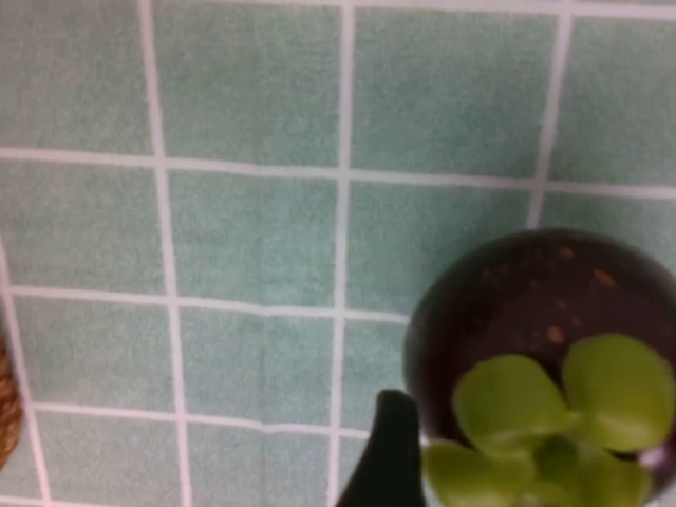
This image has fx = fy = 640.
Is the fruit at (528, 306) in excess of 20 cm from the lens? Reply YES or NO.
NO
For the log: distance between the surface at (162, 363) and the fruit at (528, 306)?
They're about 11.1 cm apart.
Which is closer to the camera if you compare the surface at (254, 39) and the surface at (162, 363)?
the surface at (254, 39)
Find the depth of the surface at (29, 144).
Roughly 16.7 cm from the viewpoint.
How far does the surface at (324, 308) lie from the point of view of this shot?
Roughly 17.8 cm.
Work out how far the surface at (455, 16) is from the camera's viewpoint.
14.7 cm from the camera.
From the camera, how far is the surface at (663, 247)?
It's about 16.3 cm away.
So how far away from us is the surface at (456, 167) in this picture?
I'd estimate 16.0 cm.
